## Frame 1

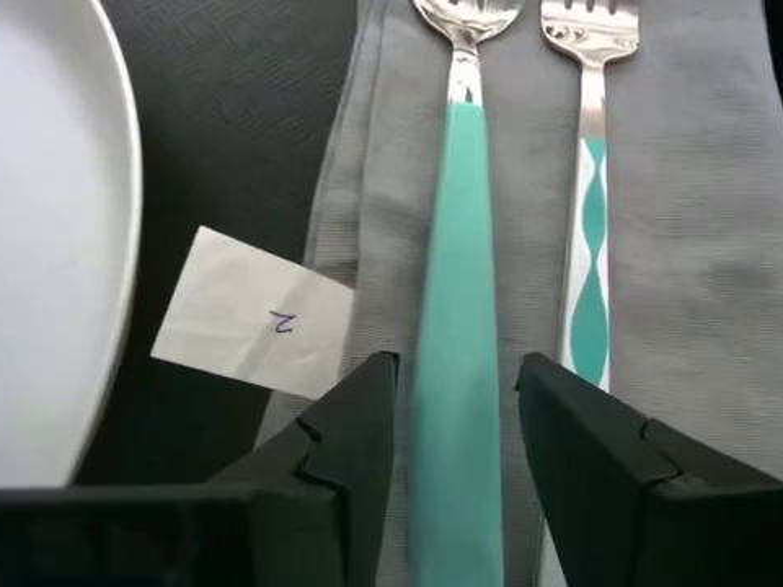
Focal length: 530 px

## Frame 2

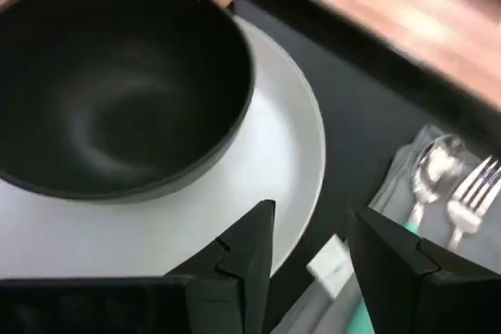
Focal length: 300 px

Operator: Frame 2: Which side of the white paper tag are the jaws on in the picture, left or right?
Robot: Left
